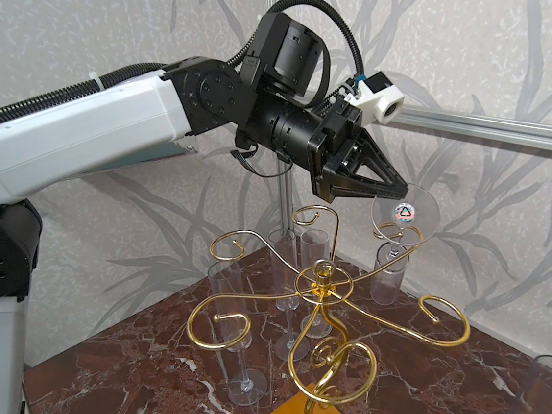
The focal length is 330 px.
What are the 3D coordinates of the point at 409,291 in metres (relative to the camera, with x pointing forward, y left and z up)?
(0.767, -0.330, -0.196)

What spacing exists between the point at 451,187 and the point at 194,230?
2.107ft

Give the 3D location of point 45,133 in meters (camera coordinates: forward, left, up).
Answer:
(0.318, 0.194, 0.057)

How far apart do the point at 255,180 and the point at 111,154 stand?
669 mm

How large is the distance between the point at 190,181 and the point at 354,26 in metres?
0.51

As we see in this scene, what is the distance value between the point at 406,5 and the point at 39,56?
653mm

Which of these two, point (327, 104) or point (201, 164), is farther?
point (201, 164)

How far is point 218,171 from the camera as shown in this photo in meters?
0.92

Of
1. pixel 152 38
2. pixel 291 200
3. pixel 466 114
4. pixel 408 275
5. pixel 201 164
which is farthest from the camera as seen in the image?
pixel 291 200

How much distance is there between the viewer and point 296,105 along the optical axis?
1.283 ft

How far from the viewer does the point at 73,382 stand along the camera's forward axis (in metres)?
0.64

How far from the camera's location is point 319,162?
1.155 ft

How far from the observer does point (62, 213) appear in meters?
0.72

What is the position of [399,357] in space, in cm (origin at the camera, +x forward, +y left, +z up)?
(60.0, -24.3, -27.8)

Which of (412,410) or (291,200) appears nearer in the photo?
(412,410)

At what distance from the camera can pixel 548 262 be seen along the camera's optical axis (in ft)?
1.79

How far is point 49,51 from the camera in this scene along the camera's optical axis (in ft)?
2.13

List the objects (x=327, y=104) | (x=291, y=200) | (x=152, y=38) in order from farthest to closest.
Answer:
(x=291, y=200) → (x=152, y=38) → (x=327, y=104)

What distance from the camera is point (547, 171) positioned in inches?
20.33

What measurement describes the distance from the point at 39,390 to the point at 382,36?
91.1cm

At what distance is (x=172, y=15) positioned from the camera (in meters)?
0.75

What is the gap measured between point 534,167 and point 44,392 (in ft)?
3.11
